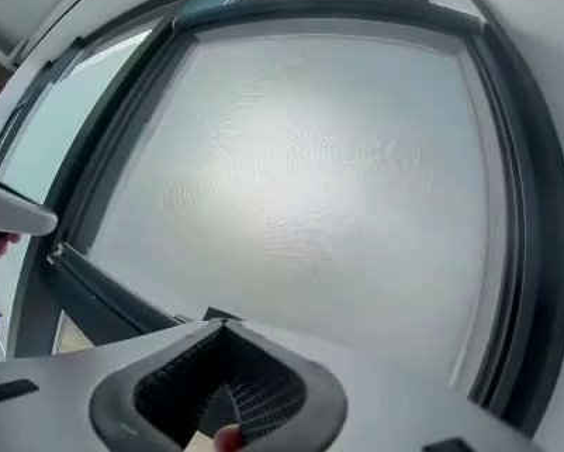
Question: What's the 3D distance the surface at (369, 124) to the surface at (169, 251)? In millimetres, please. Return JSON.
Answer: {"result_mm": 442}

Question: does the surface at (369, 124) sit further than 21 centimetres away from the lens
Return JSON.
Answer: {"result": true}

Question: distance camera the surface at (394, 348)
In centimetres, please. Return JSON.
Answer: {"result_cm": 27.9}

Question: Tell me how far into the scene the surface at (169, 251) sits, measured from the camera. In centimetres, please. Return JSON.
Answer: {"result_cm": 35.4}

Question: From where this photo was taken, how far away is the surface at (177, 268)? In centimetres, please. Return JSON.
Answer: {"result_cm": 34.4}

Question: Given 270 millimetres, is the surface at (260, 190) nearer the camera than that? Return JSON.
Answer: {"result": false}

